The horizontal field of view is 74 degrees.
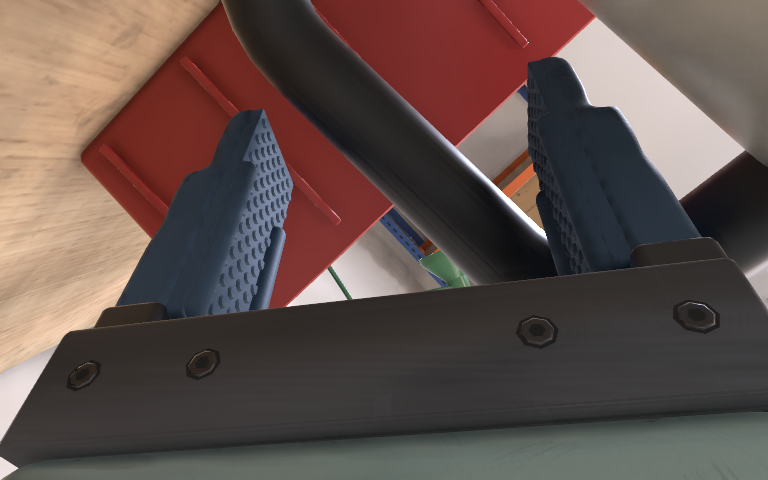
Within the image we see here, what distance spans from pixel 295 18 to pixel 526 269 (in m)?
0.087

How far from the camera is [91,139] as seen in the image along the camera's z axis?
0.250 m

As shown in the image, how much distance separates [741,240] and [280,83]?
0.376ft

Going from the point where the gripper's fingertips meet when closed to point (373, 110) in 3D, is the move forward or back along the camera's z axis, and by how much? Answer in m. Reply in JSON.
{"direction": "back", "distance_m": 0.020}

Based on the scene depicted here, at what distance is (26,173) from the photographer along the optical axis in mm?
231

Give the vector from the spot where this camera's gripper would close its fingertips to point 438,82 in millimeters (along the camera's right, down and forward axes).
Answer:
(20, -39, 82)

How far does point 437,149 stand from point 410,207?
0.017 m

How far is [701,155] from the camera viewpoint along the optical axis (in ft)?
8.088

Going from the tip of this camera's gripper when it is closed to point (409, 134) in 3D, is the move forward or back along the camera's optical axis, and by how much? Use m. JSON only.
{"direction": "back", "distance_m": 0.020}

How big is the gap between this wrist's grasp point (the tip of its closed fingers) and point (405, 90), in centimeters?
9.2

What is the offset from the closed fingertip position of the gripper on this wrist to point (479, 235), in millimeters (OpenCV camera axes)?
(20, 32, -19)

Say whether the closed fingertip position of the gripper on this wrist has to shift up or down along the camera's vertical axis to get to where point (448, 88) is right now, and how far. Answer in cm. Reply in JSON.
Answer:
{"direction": "up", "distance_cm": 3.6}

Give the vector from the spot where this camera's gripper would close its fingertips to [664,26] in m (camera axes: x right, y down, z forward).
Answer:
(0.043, -0.003, -0.064)

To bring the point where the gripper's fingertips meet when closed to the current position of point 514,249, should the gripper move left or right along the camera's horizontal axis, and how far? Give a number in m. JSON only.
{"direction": "right", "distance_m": 0.029}

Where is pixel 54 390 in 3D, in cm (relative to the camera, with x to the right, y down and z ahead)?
(-4.5, 2.1, 6.9)

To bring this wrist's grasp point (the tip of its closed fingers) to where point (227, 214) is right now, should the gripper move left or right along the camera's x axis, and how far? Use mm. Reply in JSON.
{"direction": "left", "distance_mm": 39}

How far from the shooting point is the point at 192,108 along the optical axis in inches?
9.55

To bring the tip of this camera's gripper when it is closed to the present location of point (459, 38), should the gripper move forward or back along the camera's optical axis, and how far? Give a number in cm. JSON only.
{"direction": "forward", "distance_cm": 7.9}

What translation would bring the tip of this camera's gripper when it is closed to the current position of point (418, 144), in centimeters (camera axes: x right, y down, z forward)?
(0.4, 0.8, -2.0)

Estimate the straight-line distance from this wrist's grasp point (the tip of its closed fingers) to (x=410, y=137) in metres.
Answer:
0.021
